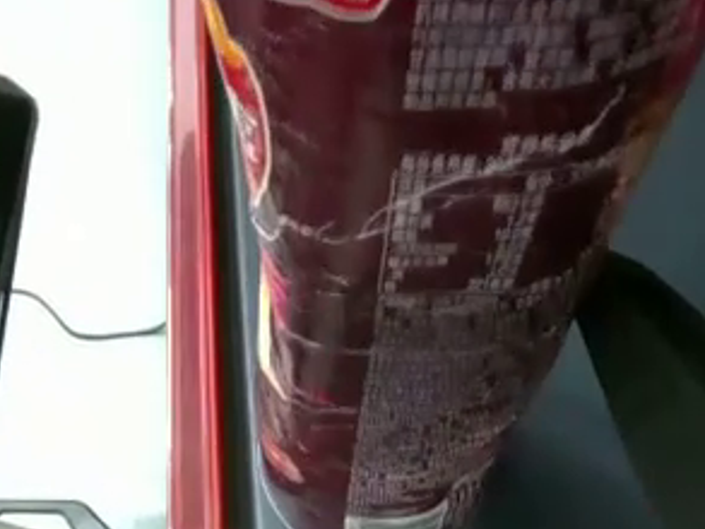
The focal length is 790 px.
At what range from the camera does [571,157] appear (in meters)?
0.097

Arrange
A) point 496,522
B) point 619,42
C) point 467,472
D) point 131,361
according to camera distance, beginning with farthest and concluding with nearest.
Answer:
point 131,361 > point 496,522 > point 467,472 > point 619,42

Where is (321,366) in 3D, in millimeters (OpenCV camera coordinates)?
(-6, 17, 132)

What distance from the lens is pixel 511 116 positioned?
0.089 meters

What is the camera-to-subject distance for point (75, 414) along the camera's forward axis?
1.250 metres

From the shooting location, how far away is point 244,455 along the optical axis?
0.258m

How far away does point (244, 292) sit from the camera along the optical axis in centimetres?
29.5

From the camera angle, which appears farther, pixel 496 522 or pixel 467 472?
pixel 496 522

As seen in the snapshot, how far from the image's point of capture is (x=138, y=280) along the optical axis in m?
1.393

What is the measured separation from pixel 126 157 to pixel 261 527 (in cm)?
142.9

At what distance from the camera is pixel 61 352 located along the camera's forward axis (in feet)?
4.341

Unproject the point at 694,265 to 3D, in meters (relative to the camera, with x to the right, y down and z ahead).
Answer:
(0.114, 0.001, 0.295)

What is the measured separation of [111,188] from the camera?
152.2 cm

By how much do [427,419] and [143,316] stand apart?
1.264m

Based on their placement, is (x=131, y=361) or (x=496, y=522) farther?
(x=131, y=361)

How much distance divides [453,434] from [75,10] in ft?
6.391

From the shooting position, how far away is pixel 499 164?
9.4cm

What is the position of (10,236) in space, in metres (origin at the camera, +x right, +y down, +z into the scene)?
(-0.205, -0.017, 0.446)

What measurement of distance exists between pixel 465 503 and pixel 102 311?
1.245m

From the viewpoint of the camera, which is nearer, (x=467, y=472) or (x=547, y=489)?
(x=467, y=472)

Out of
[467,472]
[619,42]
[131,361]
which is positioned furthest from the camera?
[131,361]

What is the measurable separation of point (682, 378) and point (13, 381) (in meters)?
1.360

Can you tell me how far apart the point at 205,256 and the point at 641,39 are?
233 millimetres
